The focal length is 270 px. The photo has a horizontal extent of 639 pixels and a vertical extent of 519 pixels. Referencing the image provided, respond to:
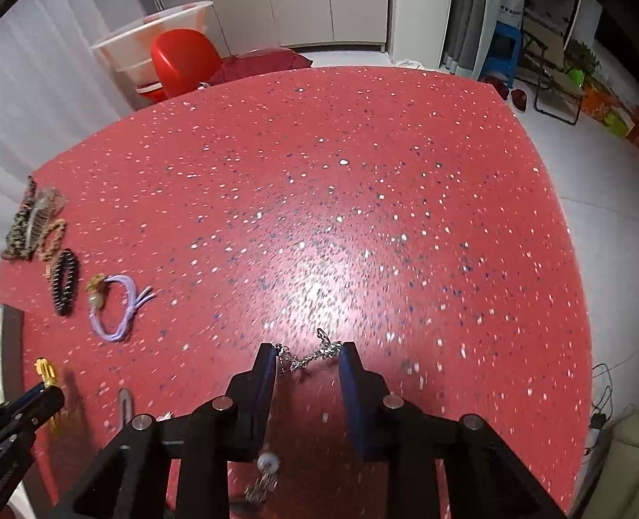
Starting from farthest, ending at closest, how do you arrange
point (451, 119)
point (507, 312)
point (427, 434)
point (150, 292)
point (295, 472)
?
point (451, 119)
point (150, 292)
point (507, 312)
point (295, 472)
point (427, 434)

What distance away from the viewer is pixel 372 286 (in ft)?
0.507

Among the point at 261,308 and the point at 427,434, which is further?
the point at 261,308

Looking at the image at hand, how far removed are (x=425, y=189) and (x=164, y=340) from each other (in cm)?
20.4

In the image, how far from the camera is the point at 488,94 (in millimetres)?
226

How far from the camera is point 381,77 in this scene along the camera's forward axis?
0.770 feet

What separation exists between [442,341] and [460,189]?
4.35 inches

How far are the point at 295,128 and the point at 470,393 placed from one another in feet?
0.755

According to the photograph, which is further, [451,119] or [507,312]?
[451,119]

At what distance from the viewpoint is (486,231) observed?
0.539 feet

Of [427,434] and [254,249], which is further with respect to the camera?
[254,249]

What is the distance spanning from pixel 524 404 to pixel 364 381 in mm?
134

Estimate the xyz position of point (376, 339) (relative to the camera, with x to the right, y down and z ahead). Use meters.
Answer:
(0.032, 0.044, 0.143)

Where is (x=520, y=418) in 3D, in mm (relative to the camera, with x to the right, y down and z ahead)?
(132, 97, 116)

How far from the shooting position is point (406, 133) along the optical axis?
200 mm

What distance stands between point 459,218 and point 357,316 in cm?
9.9

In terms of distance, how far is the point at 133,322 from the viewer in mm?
156

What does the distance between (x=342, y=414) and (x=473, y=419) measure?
0.283 ft

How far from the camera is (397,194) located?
177mm

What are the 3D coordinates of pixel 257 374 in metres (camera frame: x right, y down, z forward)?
(-0.021, 0.040, 0.086)

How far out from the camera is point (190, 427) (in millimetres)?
55

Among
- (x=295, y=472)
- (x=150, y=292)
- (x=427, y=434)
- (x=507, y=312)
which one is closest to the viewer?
(x=427, y=434)

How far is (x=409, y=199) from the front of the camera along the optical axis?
175 millimetres
